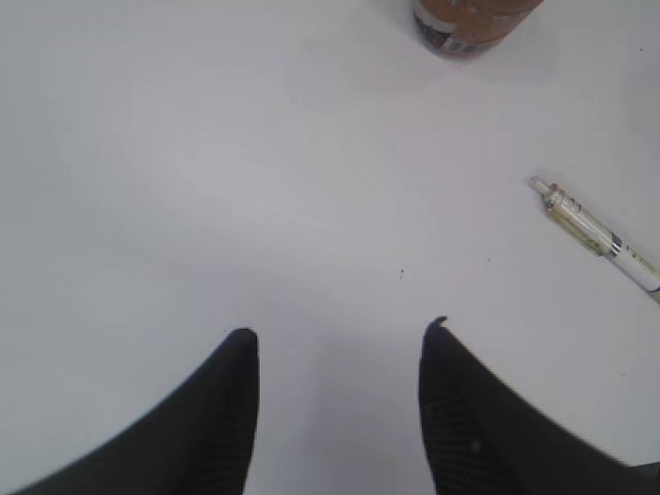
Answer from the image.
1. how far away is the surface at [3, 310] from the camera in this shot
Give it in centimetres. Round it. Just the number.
27
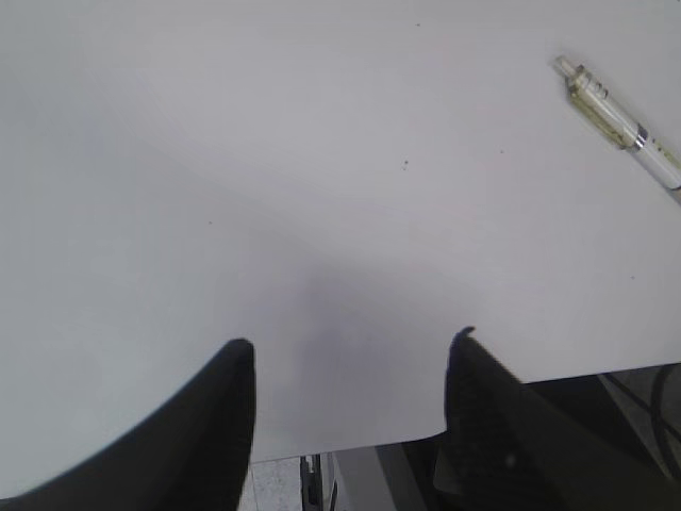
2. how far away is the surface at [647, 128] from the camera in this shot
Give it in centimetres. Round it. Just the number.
28
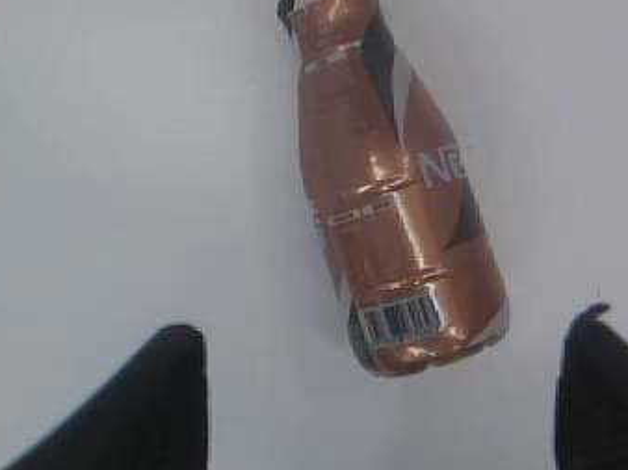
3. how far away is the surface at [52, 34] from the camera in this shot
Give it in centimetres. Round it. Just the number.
35
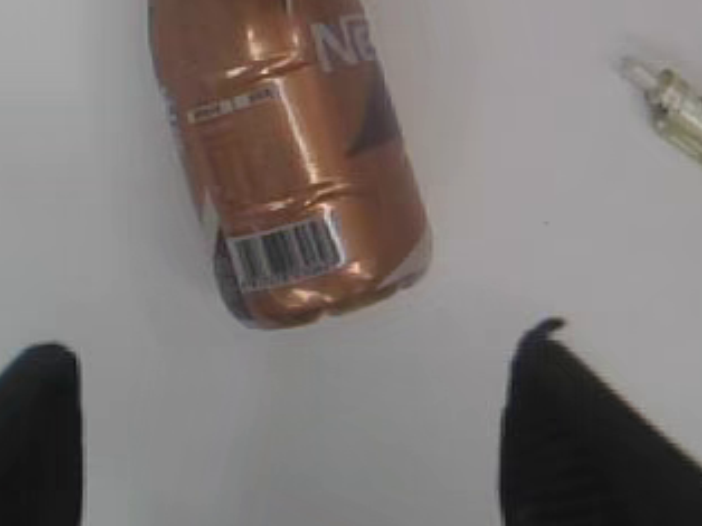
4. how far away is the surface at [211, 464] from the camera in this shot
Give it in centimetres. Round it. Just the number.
32
